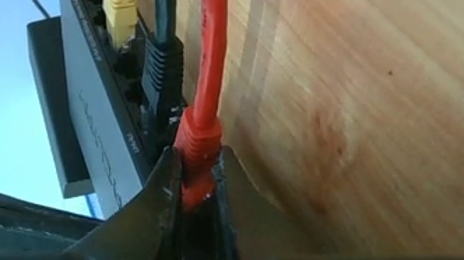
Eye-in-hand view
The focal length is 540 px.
### How close are the fingertips to the red plug at column 196, row 137, distance-wise? Report lengths in mm.
About 18 mm

